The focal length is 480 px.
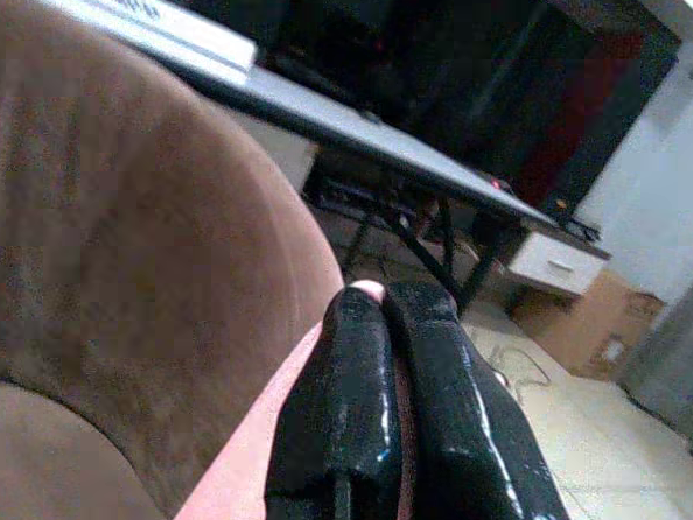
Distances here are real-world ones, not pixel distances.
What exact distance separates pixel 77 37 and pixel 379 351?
1.614 ft

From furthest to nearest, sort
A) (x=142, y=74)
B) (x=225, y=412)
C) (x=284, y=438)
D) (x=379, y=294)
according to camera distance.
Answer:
(x=142, y=74) → (x=225, y=412) → (x=379, y=294) → (x=284, y=438)

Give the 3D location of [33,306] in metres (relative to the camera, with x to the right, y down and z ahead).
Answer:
(-0.269, 0.040, 0.407)

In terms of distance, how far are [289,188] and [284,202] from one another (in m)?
0.036

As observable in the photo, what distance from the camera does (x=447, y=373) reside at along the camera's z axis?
0.064 m

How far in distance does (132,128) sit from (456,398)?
18.08 inches

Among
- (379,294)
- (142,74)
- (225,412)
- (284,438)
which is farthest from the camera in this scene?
(142,74)

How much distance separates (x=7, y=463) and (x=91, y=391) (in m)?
0.081

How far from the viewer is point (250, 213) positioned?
430 millimetres

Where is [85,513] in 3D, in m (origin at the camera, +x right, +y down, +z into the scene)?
(-0.214, 0.208, 0.388)

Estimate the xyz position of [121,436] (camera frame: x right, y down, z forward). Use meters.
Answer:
(-0.202, 0.159, 0.427)

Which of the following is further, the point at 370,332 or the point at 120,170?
the point at 120,170

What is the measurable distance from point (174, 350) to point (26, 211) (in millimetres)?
172

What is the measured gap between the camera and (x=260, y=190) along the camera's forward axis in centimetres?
44.7

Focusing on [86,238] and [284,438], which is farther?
[86,238]

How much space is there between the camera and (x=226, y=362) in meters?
0.390

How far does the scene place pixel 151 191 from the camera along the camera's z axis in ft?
1.428

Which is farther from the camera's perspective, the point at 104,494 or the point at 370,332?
the point at 104,494

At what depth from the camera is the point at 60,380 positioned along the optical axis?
43.2cm

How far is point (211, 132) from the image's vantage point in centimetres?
46.7

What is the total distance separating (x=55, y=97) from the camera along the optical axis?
0.423 meters

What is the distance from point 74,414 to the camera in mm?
449

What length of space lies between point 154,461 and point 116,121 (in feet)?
1.003
